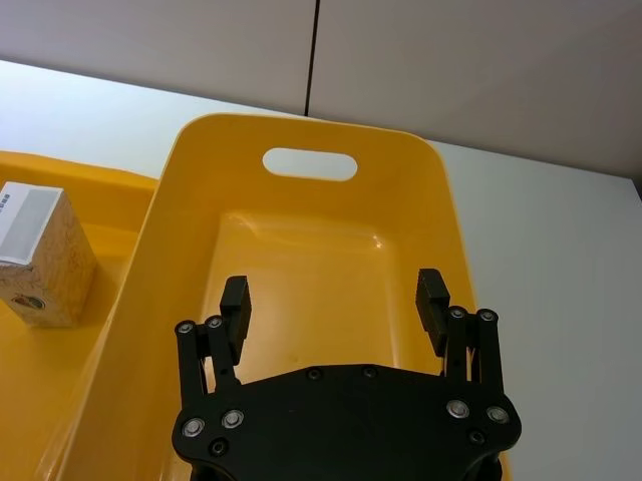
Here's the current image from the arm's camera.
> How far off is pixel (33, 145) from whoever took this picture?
39 cm
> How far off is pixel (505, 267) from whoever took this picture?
41 cm
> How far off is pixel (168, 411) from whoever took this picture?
26 cm
